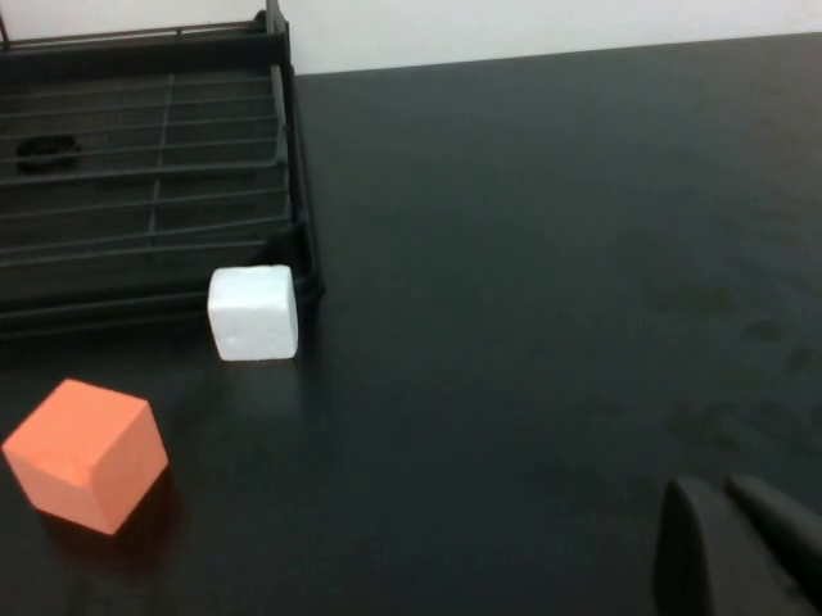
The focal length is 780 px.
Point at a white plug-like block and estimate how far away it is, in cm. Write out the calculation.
Pixel: (252, 307)
Edges: (250, 267), (255, 360)
Apparent size = √((255 − 250)² + (360 − 267)²) = 93 px
Actual size ≈ 4.5 cm
Distance = focal length × actual size ÷ apparent size = 780 × 4.5 ÷ 93 = 37.7 cm
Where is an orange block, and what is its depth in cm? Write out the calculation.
Pixel: (86, 454)
Edges: (42, 510), (130, 397)
Apparent size = √((130 − 42)² + (510 − 397)²) = 143 px
Actual size ≈ 5.6 cm
Distance = focal length × actual size ÷ apparent size = 780 × 5.6 ÷ 143 = 30.5 cm
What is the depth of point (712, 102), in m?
0.591
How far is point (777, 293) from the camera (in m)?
0.418
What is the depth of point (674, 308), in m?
0.408
